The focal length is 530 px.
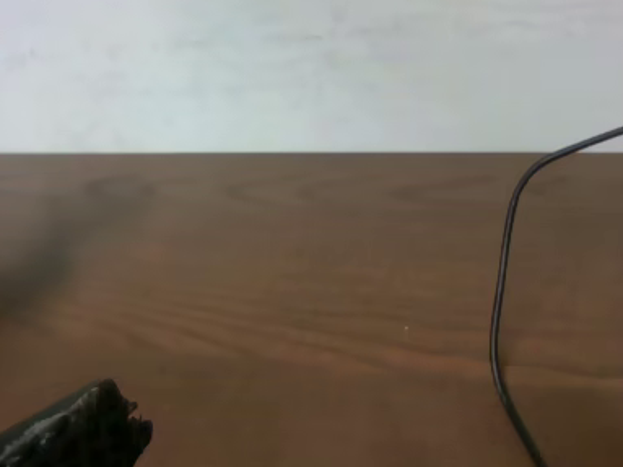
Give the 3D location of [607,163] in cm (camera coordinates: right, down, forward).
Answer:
(30.5, -7.2, 50.9)

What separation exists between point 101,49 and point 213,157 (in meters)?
0.186

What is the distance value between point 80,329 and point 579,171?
47.2 cm

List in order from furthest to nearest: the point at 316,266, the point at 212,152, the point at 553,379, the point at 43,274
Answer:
the point at 212,152
the point at 43,274
the point at 316,266
the point at 553,379

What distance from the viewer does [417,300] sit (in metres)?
0.380

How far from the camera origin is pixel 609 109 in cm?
52.4

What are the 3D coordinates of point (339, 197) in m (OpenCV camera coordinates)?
(0.030, -0.037, 0.541)

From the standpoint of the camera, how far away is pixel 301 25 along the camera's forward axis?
0.587 meters

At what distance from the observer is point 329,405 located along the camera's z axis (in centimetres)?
31.3

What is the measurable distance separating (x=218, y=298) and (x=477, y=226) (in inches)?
8.83

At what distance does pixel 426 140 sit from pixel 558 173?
16.0 centimetres

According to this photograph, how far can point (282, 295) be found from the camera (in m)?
0.415

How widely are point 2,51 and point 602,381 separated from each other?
79.1 cm

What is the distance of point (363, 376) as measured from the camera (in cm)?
32.7

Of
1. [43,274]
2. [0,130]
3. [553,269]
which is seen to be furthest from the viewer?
[0,130]

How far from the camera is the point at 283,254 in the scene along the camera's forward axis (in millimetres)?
466

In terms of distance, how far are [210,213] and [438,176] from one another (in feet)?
0.783

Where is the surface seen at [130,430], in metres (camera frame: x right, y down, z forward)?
(-0.033, 0.037, 0.103)

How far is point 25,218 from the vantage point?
628mm

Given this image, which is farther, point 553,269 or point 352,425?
point 553,269

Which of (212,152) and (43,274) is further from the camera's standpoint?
(212,152)

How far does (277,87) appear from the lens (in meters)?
0.634

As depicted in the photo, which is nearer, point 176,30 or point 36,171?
point 176,30
